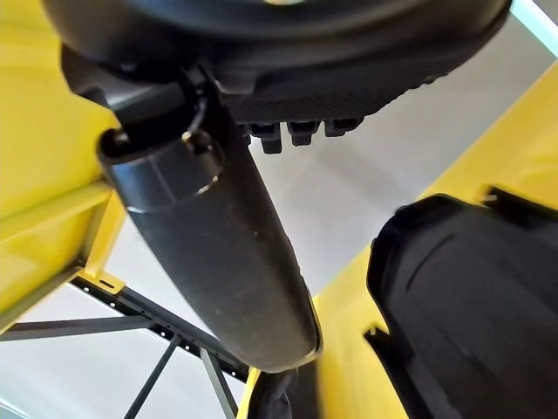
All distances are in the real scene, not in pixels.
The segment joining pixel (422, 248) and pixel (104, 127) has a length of 34.1 cm.
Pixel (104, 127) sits 29.4 cm from the camera.
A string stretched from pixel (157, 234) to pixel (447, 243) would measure 18.8 cm.
